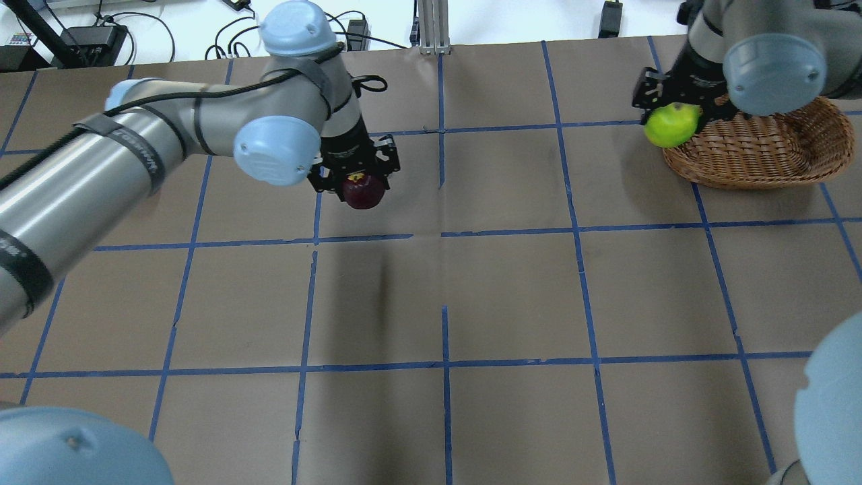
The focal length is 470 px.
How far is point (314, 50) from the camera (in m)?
0.495
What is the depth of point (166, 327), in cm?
83.9
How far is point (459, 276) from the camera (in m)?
0.841
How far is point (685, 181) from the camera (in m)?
0.900
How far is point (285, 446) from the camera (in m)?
0.746
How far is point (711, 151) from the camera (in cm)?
90.5
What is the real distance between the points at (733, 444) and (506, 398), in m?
0.348
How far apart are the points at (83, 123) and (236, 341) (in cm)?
49.5
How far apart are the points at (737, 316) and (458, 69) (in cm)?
72.9
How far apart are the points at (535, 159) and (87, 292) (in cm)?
88.9
